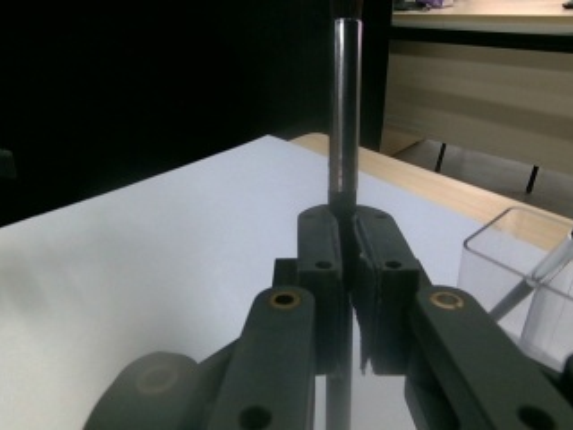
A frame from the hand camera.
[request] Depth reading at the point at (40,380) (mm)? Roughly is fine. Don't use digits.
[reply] Two hundred eighty-nine millimetres.
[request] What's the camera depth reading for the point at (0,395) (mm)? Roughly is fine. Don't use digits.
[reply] Two hundred eighty-three millimetres.
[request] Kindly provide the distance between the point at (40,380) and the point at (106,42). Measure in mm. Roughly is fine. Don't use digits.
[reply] Seven hundred ten millimetres.
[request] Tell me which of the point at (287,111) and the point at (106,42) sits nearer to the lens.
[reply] The point at (106,42).
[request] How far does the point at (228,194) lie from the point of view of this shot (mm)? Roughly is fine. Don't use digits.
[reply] Five hundred three millimetres.
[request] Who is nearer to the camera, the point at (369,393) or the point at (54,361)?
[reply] The point at (369,393).
